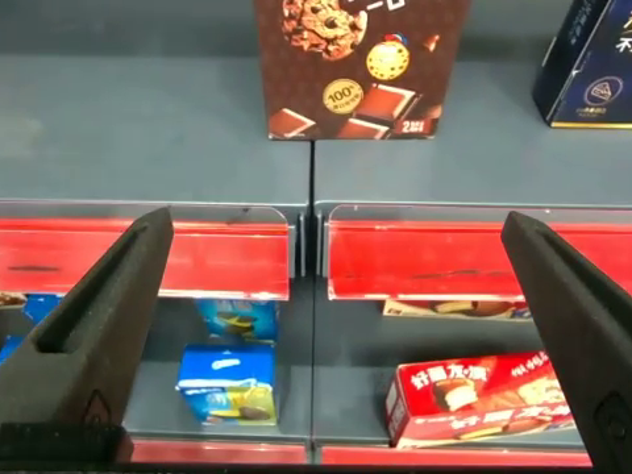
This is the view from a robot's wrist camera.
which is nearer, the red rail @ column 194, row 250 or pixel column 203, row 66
the red rail @ column 194, row 250
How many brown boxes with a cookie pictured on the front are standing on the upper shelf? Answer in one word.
One
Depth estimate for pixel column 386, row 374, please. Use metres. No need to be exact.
0.58 m
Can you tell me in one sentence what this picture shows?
Two dark gripper fingers reach toward grey store shelves with red strips along their edges, holding a few colourful packaged snacks, including a brown box with cookies pictured on it, a dark blue box, and red and blue packages below.
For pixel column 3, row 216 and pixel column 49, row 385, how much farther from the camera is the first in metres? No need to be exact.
0.14 m
